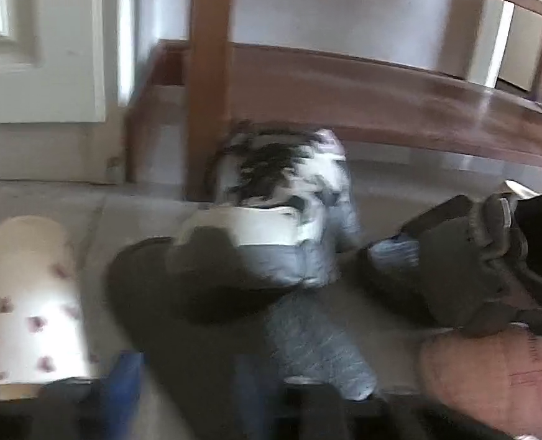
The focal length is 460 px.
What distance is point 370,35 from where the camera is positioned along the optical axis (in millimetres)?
771

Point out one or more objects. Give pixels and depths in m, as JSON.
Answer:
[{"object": "black rubber slide", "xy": [200, 356], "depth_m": 0.274}]

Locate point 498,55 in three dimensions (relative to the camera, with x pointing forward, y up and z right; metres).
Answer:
(0.786, 0.322, 0.453)

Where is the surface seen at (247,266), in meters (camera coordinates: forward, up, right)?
(0.227, -0.023, -0.012)

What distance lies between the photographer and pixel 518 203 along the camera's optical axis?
0.294 meters

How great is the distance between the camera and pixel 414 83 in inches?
25.65

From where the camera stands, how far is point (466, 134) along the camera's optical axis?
0.515 metres

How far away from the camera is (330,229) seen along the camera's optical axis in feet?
1.018

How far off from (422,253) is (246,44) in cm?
49.1

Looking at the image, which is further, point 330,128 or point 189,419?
point 330,128

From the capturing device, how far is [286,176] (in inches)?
11.61

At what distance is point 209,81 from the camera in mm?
412

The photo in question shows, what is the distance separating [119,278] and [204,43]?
0.218 meters

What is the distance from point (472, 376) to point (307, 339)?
138mm

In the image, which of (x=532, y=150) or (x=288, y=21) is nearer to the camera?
(x=532, y=150)

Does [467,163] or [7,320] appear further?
[467,163]

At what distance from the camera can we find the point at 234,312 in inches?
10.38

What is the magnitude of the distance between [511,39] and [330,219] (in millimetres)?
742
